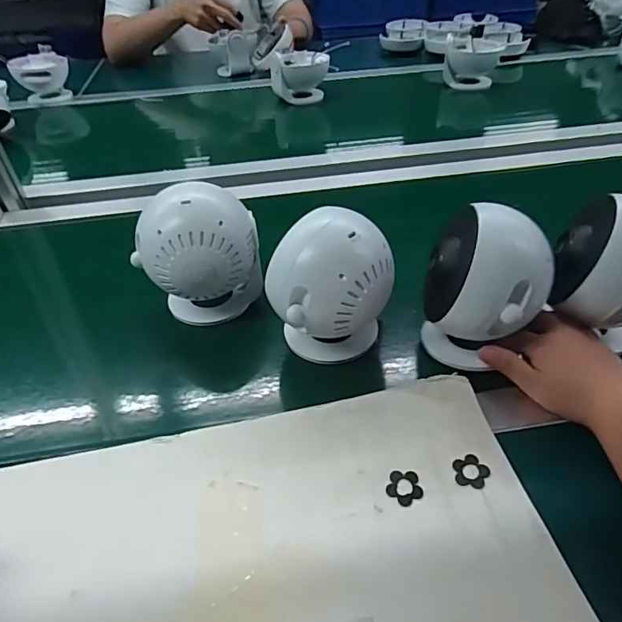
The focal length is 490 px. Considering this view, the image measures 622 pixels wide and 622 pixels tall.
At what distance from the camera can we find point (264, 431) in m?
0.39

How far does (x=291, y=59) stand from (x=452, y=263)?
75.9cm

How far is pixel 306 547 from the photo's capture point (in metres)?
0.33

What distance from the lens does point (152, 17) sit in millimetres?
1217

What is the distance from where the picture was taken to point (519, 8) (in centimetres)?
216.7

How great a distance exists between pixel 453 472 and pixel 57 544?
11.30 inches

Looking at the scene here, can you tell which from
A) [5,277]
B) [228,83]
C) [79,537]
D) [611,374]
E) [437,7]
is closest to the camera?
[79,537]

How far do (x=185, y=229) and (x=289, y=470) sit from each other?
228mm

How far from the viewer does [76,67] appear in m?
1.21

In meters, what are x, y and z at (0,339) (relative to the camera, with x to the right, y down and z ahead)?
(-0.509, 0.047, 0.796)

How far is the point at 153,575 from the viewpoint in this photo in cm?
31.9

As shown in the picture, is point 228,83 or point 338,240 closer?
point 338,240

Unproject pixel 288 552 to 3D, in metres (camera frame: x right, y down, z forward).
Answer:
(-0.015, 0.162, 0.326)

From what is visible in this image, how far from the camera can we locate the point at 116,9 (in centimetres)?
128.3

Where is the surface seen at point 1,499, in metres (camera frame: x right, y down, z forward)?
(-0.231, 0.141, 0.363)

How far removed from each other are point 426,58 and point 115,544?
129.2 cm

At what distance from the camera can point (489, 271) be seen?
372 millimetres

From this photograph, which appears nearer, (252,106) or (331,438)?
(331,438)

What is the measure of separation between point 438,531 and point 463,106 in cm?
97.7

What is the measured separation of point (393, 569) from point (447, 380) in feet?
0.52

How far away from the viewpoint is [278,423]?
0.40 m

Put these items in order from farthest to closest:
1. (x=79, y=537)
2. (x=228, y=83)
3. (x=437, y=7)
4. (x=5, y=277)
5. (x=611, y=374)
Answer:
(x=437, y=7) > (x=228, y=83) > (x=5, y=277) > (x=611, y=374) > (x=79, y=537)

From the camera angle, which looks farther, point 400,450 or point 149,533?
point 400,450
